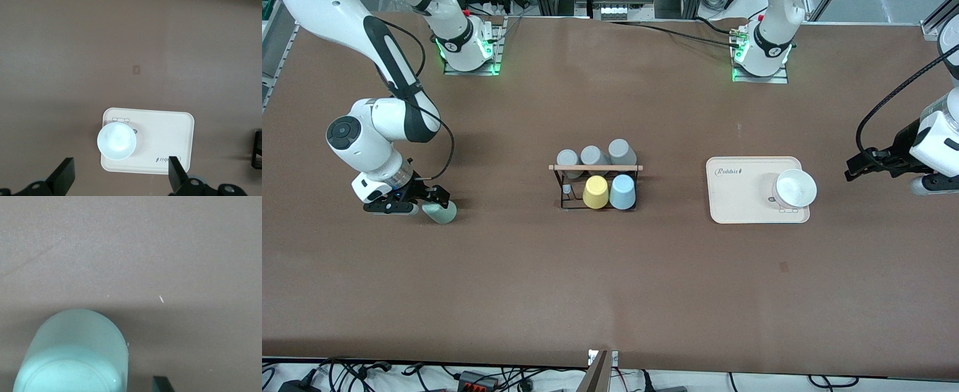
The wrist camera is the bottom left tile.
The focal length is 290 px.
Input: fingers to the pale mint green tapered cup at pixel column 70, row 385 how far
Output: roughly 26 mm
